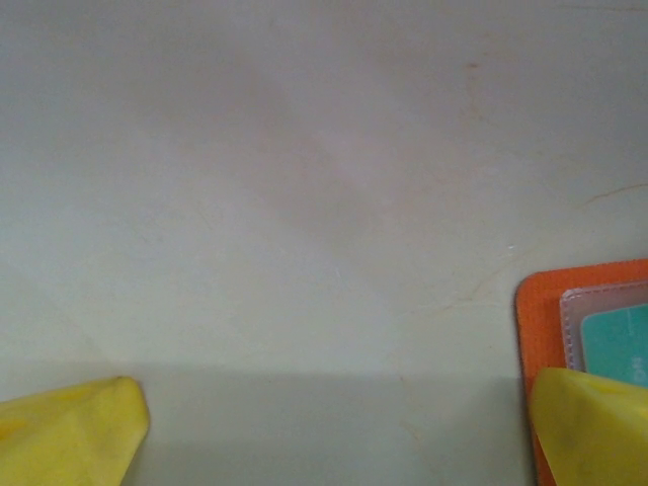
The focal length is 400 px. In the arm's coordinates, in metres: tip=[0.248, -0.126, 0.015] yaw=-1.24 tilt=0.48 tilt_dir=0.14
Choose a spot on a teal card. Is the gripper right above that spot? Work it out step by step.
Teal card: at (615, 334)
Where the gripper would land: (330, 387)
Error right in the image ~ 0.072 m
Error up in the image ~ 0.011 m
Image right, in the arm's axes = (cos(yaw), sin(yaw)) = (cos(-1.24), sin(-1.24)) = (0.325, -0.946)
Image up, in the arm's axes = (-sin(yaw), cos(yaw)) = (0.946, 0.325)
Move = error right * image right + error up * image up = 0.072 * (0.325, -0.946) + 0.011 * (0.946, 0.325) = (0.034, -0.065) m
New position = tip + move = (0.248, -0.126) + (0.034, -0.065) = (0.282, -0.191) m
Distance to move = sqrt(0.034**2 + (-0.065)**2) = 0.073 m
Lined up (within 0.02 m)? 0.073 >= 0.02, so no
